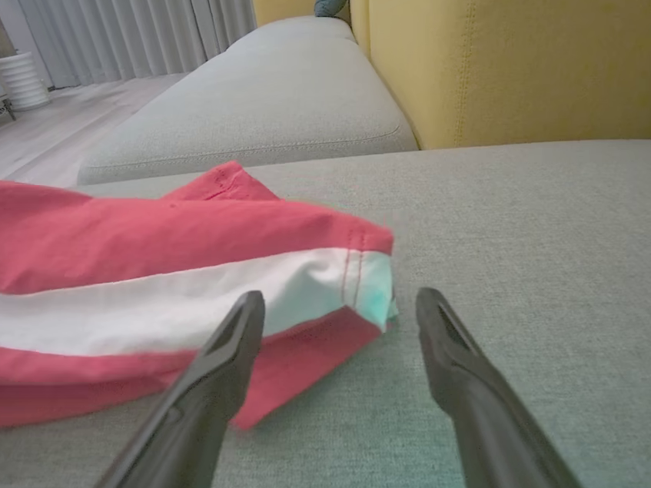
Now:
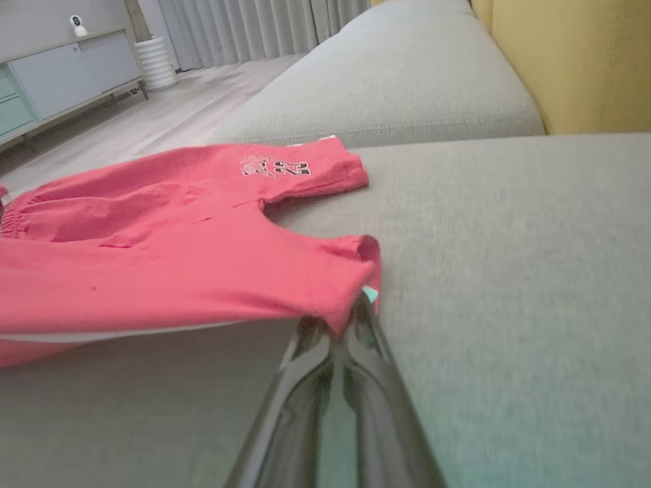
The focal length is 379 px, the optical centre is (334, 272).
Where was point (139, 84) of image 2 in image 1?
[4, 103]
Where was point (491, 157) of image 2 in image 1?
[361, 172]
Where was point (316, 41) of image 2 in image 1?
[204, 59]
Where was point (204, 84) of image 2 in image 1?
[82, 103]
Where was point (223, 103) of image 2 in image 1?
[105, 122]
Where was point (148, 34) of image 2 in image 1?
[12, 49]
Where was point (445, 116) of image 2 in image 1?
[326, 134]
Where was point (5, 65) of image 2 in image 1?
out of view
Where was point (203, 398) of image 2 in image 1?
[52, 454]
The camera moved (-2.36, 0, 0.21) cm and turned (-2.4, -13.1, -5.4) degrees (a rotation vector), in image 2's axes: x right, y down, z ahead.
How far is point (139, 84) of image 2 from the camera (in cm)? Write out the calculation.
Same point in image 1: (4, 103)
Lens distortion: too large to triangulate
Depth ~ 291.8 cm
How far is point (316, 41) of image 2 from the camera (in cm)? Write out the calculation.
Same point in image 1: (204, 59)
Lens distortion: small
With the camera's turn undone = (204, 59) rotated by (2.4, 13.1, 5.4) degrees = (314, 41)
Disparity in x = 314 - 316 = -2 px, too small to triangulate
Depth ~ 340.2 cm
